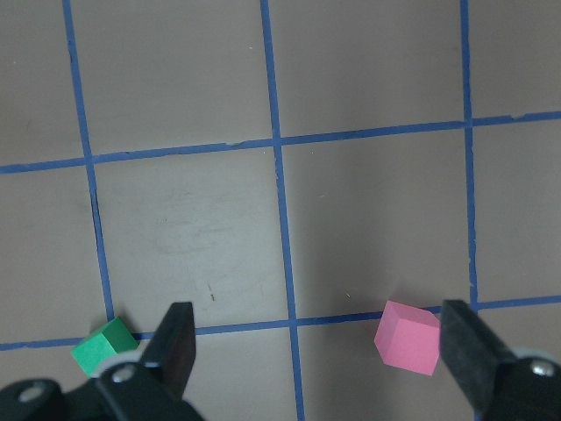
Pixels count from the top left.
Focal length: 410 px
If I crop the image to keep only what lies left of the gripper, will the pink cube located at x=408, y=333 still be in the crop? no
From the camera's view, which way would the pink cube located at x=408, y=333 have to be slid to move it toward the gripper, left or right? left
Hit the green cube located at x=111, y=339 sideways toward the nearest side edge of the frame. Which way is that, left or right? left
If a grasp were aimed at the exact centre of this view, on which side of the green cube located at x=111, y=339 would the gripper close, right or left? right
